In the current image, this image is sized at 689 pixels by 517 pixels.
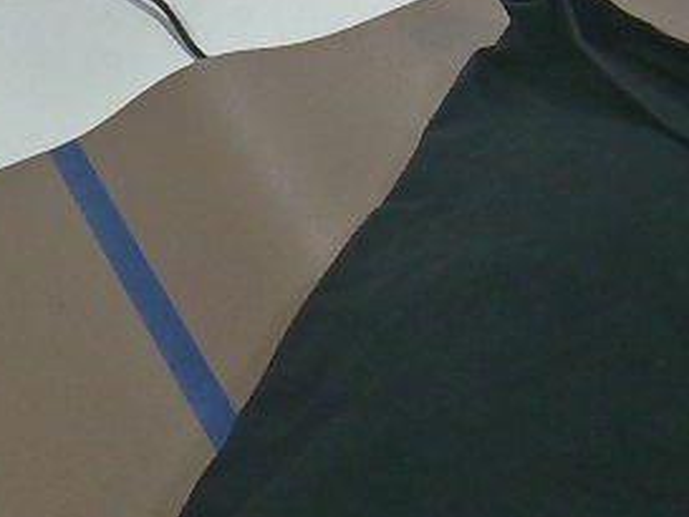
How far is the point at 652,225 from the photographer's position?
35.0 centimetres

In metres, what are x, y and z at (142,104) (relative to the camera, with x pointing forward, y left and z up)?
(0.385, 0.066, 0.051)

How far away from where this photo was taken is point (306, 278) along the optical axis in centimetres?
34.6

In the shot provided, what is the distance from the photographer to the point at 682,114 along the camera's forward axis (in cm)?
36.9

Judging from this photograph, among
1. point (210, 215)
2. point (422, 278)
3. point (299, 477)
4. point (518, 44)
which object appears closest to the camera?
point (299, 477)

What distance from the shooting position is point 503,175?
1.183 feet

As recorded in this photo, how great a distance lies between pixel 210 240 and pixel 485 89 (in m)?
0.101

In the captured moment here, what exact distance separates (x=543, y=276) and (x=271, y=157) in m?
0.094

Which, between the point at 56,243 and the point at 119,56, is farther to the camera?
the point at 119,56

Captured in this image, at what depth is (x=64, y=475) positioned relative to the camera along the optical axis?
0.996 ft

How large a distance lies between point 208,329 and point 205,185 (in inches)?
2.12

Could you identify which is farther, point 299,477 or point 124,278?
point 124,278

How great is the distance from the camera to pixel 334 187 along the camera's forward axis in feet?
1.207

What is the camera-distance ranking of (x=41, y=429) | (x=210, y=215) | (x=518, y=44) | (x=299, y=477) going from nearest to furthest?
(x=299, y=477) < (x=41, y=429) < (x=210, y=215) < (x=518, y=44)

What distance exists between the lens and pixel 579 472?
296mm

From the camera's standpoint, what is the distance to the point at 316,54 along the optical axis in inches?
15.85

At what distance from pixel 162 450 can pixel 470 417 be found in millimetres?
81

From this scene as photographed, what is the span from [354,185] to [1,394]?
0.413ft

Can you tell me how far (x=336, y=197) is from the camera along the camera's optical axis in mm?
365

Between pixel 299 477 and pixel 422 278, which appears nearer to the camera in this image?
pixel 299 477

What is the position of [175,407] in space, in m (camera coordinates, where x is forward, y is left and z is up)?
(0.318, 0.046, -0.041)

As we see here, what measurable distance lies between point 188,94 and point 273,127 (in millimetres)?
31

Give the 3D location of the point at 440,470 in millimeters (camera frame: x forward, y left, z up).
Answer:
(292, -23, -52)
